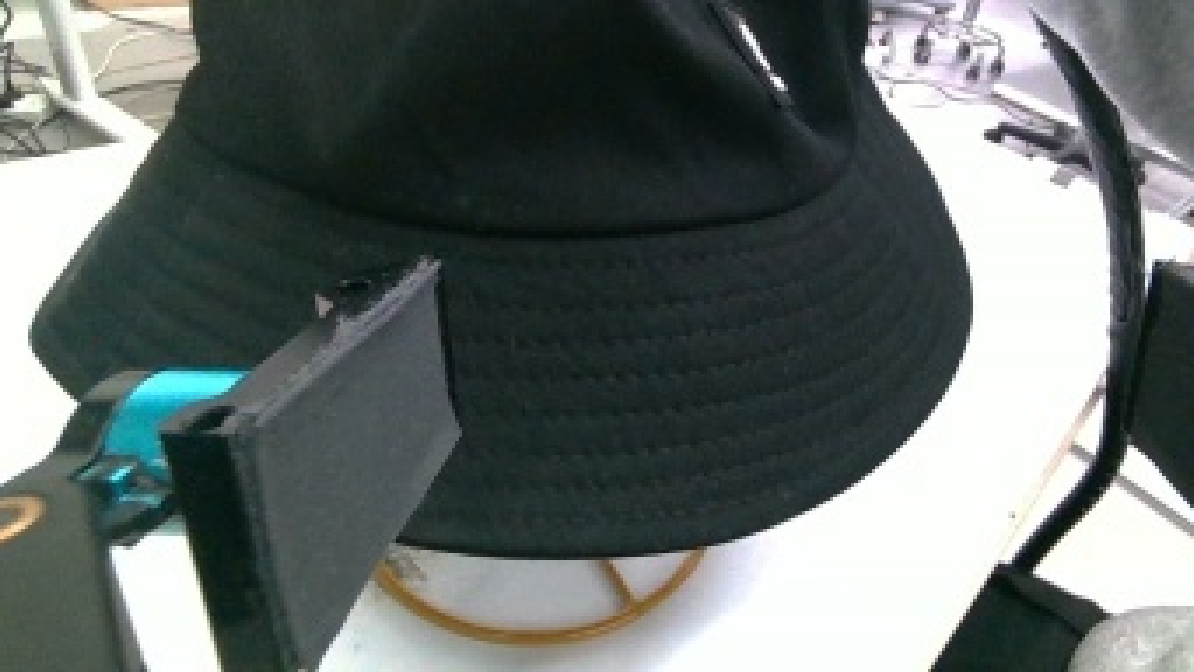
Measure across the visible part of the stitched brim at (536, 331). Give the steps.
Real size ≈ 24.5 cm
Edge pixels: (37, 352), (967, 314)
Apparent size = √((967 - 37)² + (352 - 314)²) = 931 px
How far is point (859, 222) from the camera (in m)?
0.221
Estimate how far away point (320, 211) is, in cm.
17.4
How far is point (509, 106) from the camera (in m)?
0.168
